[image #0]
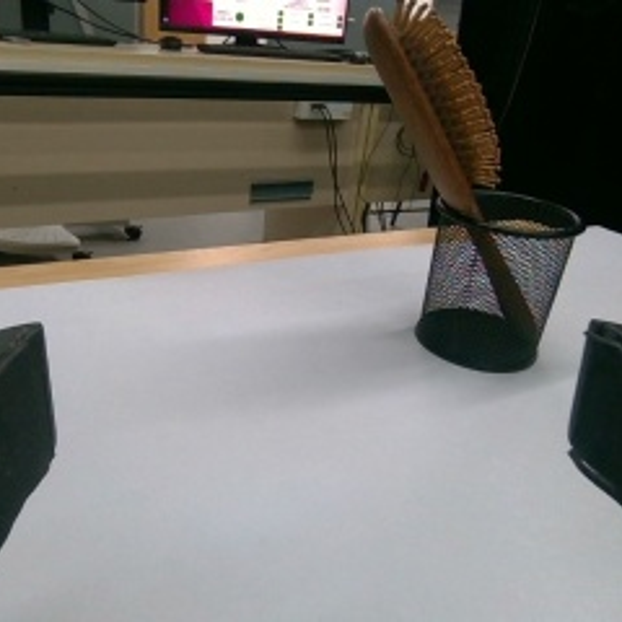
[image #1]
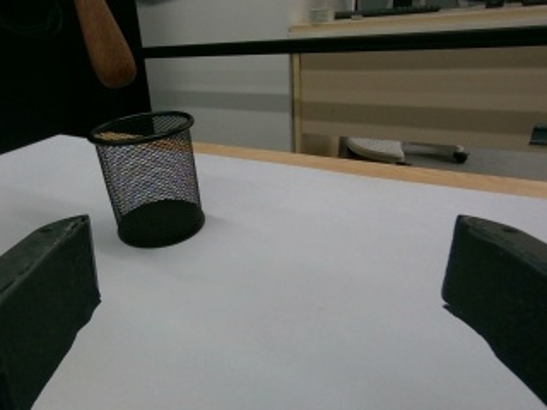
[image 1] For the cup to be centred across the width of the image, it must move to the right.
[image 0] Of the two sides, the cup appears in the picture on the right.
